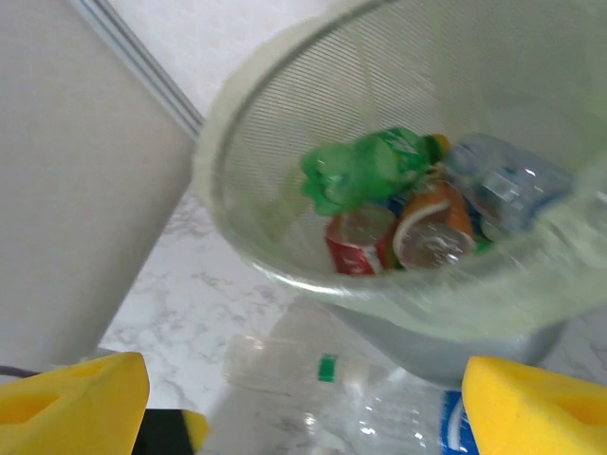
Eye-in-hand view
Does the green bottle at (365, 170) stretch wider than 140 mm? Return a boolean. False
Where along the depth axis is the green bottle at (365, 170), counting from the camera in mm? 315 mm
